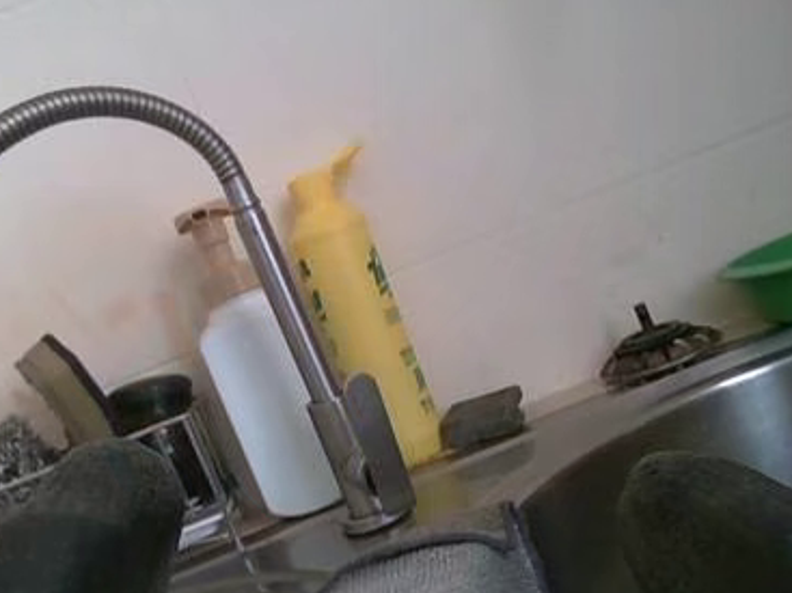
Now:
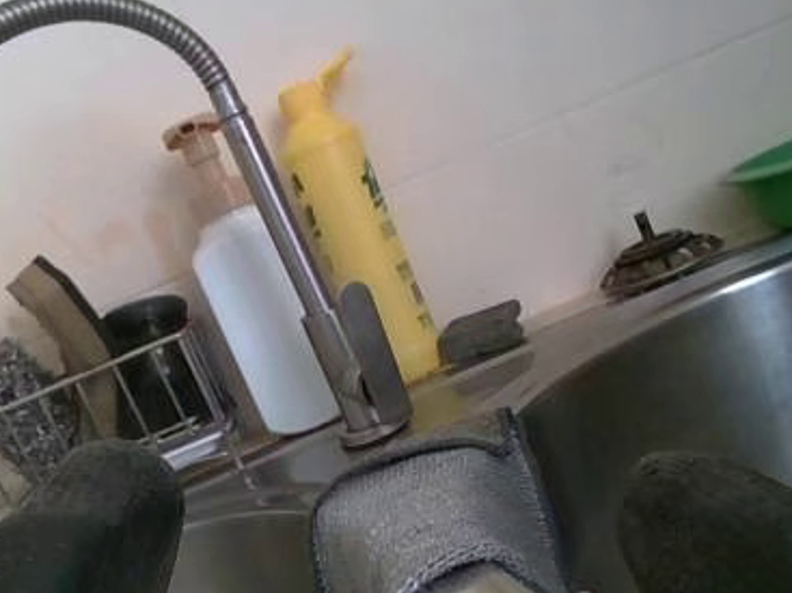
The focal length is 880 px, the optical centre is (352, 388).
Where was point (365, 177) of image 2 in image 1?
[371, 265]
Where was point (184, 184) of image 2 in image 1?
[194, 267]
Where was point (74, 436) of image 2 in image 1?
hidden
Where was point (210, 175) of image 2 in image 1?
[219, 259]
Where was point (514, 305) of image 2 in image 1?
[516, 390]
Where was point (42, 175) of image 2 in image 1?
[53, 254]
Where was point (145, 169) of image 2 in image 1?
[156, 251]
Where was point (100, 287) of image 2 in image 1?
[107, 365]
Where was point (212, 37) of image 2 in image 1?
[225, 126]
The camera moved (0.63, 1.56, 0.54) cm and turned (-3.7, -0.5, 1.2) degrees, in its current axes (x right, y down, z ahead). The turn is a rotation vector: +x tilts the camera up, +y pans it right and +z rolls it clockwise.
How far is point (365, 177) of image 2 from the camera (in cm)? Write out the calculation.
Match in image 1: (371, 265)
Lens distortion: small
With the camera's turn undone = (371, 265) rotated by (3.7, 0.5, -1.2) degrees = (376, 206)
Parallax in y = 206 - 177 = 29 px
Pixels from centre = 206 - 388 = -182 px
Depth = (focal length * move down - pixels from centre * move ahead) / parallax = (880 * 1.56 - (-182) * 0.54) / 29 = (1372.8 - (-98.28)) / 29 = 1471.08 / 29 = 50.7 cm
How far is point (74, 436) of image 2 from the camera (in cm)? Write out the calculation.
Match in image 1: hidden, so can't triangulate
Depth ~ 50.2 cm
